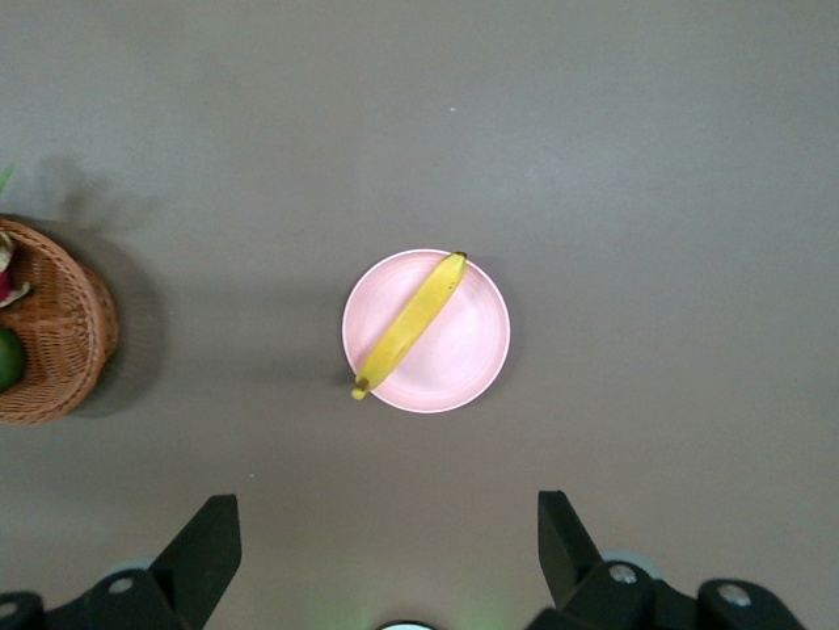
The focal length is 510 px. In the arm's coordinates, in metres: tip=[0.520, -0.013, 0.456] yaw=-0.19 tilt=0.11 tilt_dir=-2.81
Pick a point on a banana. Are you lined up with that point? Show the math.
Banana: at (426, 302)
Going straight down, the gripper lands at: (444, 306)
Gap right in the image: about -0.020 m
Gap up in the image: about 0.005 m
Image right, in the arm's axes = (cos(yaw), sin(yaw)) = (cos(-0.19), sin(-0.19)) = (0.982, -0.189)
Image up, in the arm's axes = (-sin(yaw), cos(yaw)) = (0.189, 0.982)
Move = gap right * image right + gap up * image up = -0.020 * (0.982, -0.189) + 0.005 * (0.189, 0.982) = (-0.019, 0.009) m
New position = tip + move = (0.520, -0.013) + (-0.019, 0.009) = (0.501, -0.004) m
Length of the move = sqrt((-0.019)^2 + 0.009^2) = 0.021 m
Lined up (within 0.02 m)? 0.021 >= 0.02, so no
